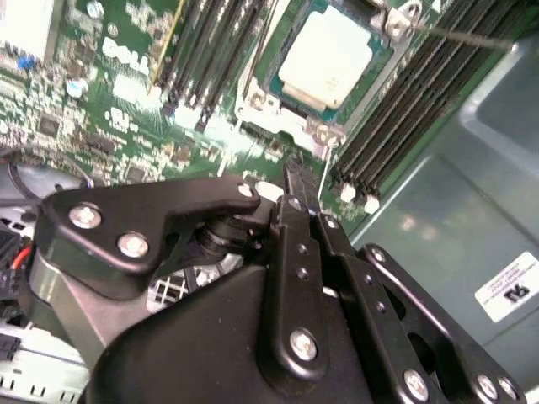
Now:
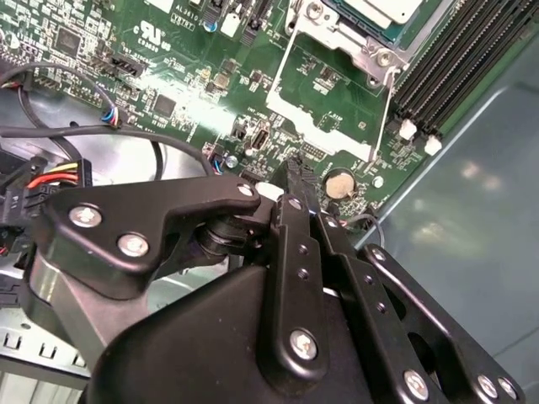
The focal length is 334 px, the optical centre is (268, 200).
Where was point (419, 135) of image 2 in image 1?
[359, 197]
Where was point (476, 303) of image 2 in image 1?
hidden
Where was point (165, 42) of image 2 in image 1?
[133, 124]
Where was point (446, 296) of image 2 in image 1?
hidden
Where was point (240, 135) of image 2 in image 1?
hidden
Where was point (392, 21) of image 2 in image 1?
[327, 107]
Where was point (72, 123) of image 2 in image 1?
[56, 186]
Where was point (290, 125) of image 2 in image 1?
hidden
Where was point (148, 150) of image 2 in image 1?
hidden
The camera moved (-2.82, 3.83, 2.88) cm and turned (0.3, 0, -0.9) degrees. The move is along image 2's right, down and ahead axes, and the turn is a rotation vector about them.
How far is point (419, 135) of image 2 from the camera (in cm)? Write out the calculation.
In image 1: (359, 197)
Lens distortion: small
With the camera's turn undone = (359, 197) rotated by (-0.3, 0, 0.9) degrees = (359, 200)
Disparity in y = 200 - 135 = 65 px
Pixels from centre = 200 - 200 = 0 px
Depth = (focal length × move down - pixels from centre × move ahead) / disparity = (334 × 3.83 - 0 × 2.88) / 65 = (1279.22 - 0) / 65 = 1279.22 / 65 = 19.7 cm
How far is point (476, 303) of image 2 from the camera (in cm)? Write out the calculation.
In image 1: hidden, so can't triangulate
Estimated depth ≈ 15.2 cm
